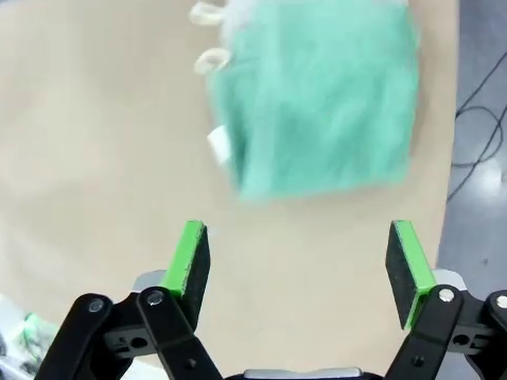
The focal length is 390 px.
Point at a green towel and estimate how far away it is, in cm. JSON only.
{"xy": [313, 98], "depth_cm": 32.2}
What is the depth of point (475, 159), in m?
1.186
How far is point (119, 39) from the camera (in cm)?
44.0
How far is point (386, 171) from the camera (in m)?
0.321
